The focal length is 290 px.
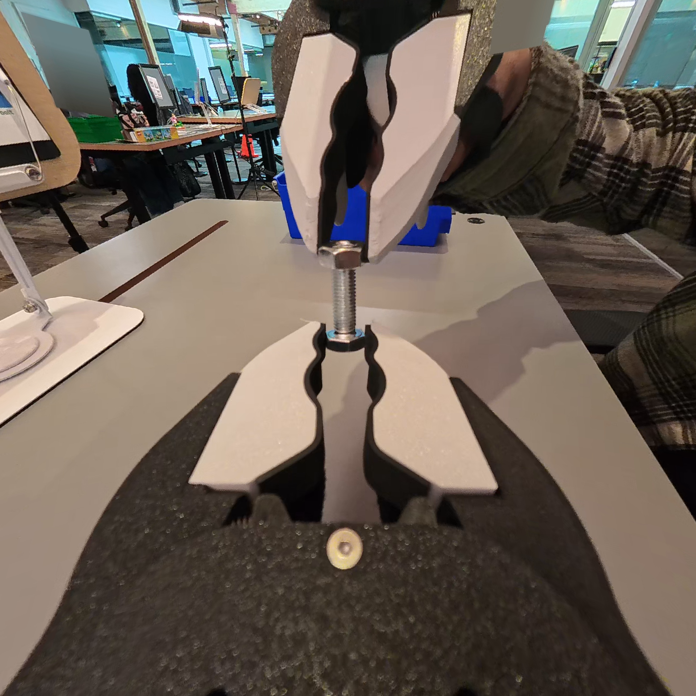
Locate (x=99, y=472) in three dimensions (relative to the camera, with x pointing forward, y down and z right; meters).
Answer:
(0.215, 0.092, -0.183)

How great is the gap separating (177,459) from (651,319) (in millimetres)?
425

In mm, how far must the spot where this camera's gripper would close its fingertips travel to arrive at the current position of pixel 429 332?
212

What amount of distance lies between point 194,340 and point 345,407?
194mm

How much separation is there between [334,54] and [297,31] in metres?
0.024

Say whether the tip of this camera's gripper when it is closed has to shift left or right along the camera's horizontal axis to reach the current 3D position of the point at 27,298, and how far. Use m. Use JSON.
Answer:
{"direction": "left", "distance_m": 0.371}

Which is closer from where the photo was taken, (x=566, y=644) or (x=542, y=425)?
(x=566, y=644)

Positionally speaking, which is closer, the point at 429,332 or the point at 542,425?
the point at 542,425

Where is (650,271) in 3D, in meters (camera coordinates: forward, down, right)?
(1.978, -0.519, 2.047)

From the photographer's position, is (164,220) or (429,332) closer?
(429,332)

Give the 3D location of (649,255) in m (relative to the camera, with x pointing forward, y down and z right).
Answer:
(2.165, -0.689, 2.232)

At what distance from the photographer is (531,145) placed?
200 millimetres

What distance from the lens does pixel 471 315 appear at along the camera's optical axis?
0.356 m

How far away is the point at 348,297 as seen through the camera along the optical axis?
116mm

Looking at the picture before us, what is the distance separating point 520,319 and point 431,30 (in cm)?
30.8

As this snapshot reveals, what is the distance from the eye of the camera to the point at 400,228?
4.27 inches

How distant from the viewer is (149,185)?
2348 mm

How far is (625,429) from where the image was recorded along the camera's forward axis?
236 millimetres

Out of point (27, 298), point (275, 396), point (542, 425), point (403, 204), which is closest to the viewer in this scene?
point (275, 396)

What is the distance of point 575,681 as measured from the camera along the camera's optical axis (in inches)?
1.48

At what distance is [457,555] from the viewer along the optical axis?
4.9 cm

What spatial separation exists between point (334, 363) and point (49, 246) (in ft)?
11.078

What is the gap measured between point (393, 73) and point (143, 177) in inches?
115.21

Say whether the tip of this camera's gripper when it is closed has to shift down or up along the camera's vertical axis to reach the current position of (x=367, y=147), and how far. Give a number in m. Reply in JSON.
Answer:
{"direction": "up", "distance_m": 0.096}

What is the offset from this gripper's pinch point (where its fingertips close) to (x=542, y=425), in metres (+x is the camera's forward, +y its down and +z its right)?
(0.096, 0.073, 0.160)

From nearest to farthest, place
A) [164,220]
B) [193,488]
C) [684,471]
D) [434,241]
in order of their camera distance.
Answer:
[193,488], [684,471], [434,241], [164,220]

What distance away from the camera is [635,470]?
211mm
